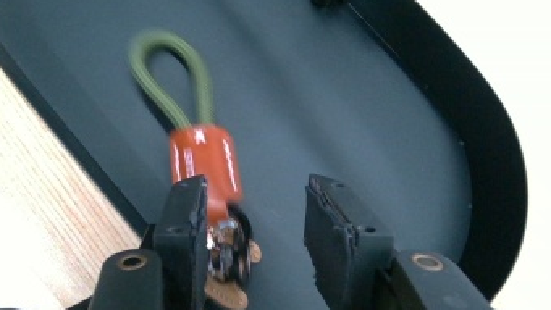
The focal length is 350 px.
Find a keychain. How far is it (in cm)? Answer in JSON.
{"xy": [202, 147], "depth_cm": 15.5}
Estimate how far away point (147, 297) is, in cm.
5.9
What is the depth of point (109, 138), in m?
0.170
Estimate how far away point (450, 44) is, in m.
0.149
